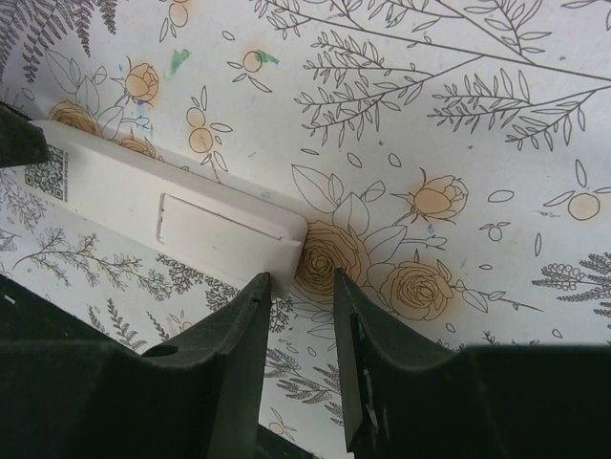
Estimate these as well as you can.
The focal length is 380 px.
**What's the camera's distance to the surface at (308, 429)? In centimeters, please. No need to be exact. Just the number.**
20

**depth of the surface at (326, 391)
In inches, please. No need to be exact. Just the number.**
7

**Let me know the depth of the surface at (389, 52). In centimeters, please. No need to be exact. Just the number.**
13

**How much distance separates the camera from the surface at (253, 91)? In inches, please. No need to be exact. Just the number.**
6

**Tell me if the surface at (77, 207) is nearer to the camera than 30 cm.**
yes

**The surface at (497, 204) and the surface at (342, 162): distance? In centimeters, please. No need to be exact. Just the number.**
6

